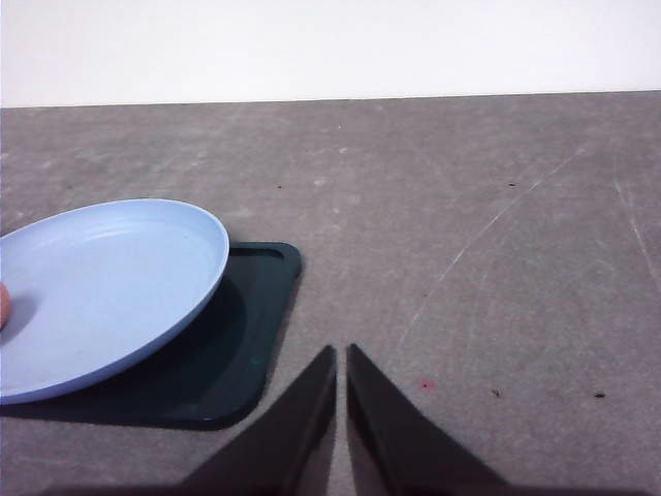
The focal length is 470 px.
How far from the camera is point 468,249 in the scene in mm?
361

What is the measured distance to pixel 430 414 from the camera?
0.241 m

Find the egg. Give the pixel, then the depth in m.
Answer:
(3, 306), 0.290 m

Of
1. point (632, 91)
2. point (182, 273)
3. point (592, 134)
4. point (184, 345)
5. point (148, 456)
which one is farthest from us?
point (632, 91)

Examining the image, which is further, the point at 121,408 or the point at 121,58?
the point at 121,58

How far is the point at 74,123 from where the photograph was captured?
666mm

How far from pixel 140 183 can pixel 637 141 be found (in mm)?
539

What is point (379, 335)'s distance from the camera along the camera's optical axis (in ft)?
0.950

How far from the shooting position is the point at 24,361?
27.6cm

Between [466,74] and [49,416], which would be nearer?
[49,416]

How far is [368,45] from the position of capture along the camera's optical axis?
64.9 cm

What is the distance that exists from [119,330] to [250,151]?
0.306 meters

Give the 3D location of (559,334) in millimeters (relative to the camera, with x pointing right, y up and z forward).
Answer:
(133, -53, 283)

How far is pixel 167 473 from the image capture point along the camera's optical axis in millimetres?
222

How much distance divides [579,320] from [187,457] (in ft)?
0.784

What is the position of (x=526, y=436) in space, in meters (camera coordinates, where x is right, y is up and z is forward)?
(0.091, -0.092, 0.228)

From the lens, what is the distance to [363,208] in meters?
0.424

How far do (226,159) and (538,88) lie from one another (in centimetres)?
44.6
